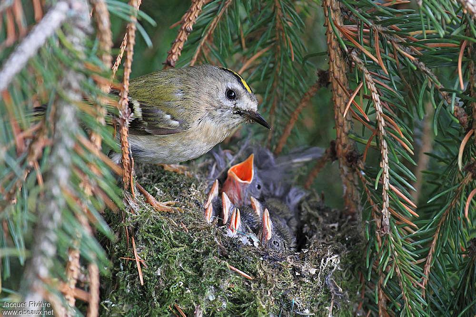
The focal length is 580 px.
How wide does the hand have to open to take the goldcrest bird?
0.031 m
